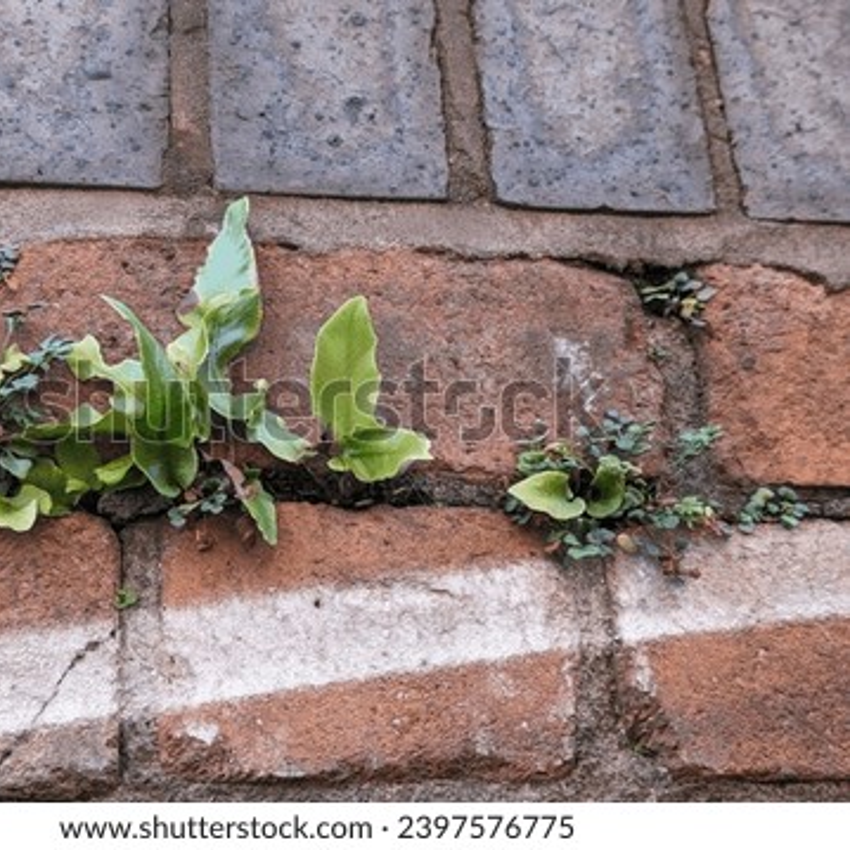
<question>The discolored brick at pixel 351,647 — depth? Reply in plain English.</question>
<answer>0.767 metres from the camera.</answer>
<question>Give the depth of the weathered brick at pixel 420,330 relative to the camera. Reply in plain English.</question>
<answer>Around 0.817 metres.</answer>
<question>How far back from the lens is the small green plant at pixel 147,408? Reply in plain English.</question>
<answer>Somewhere near 0.762 metres.</answer>
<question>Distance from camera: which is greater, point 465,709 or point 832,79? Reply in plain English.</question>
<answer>The farther one is point 832,79.</answer>
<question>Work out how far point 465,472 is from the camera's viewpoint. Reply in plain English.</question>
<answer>Roughly 0.799 metres.</answer>
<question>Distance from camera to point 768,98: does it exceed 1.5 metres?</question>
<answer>no</answer>
